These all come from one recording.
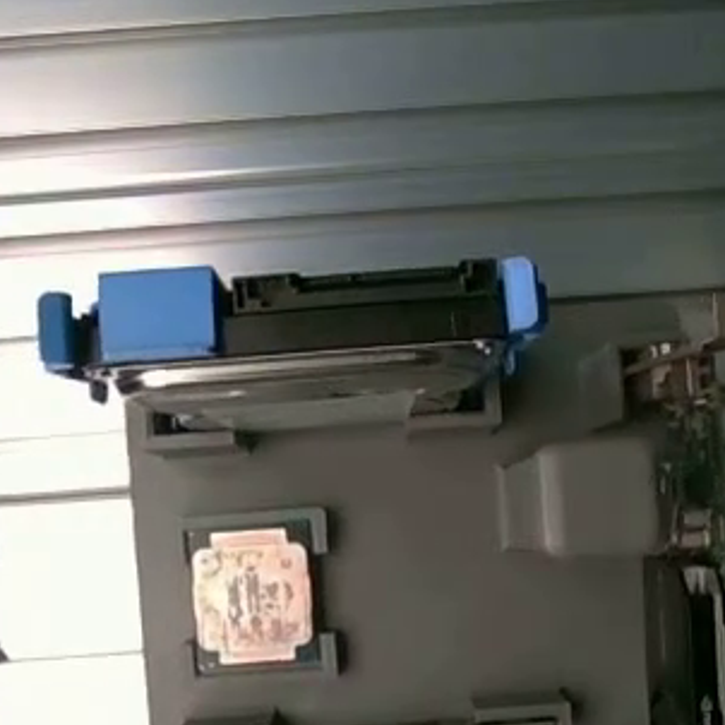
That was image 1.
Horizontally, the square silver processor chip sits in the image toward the left.
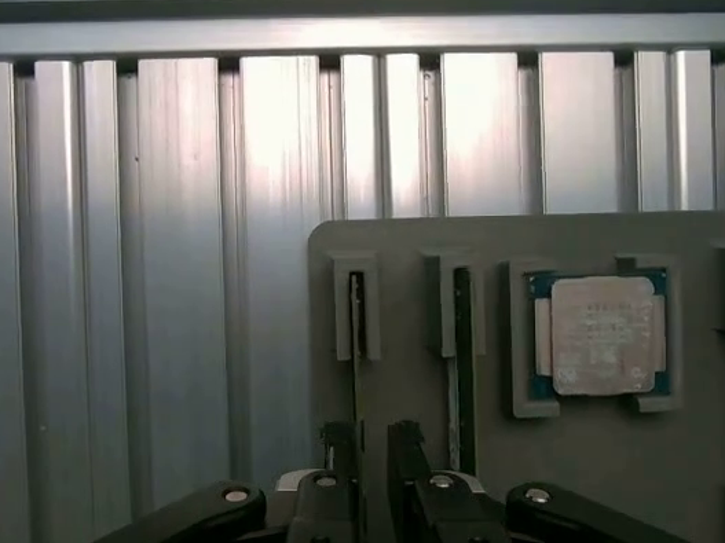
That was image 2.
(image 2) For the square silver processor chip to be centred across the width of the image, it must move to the left.
